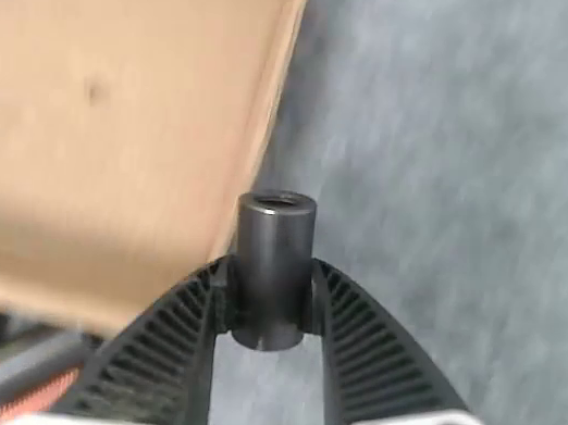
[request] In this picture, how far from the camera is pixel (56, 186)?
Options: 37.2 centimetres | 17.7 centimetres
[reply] 17.7 centimetres
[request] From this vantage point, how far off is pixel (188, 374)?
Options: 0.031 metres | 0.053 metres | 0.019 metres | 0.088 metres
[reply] 0.088 metres
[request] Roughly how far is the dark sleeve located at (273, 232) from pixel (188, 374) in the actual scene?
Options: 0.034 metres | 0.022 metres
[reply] 0.034 metres
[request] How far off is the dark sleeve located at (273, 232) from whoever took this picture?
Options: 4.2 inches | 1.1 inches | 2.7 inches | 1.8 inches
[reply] 4.2 inches
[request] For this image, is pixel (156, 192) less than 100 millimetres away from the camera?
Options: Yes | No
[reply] No
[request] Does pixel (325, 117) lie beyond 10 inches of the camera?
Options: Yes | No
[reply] No
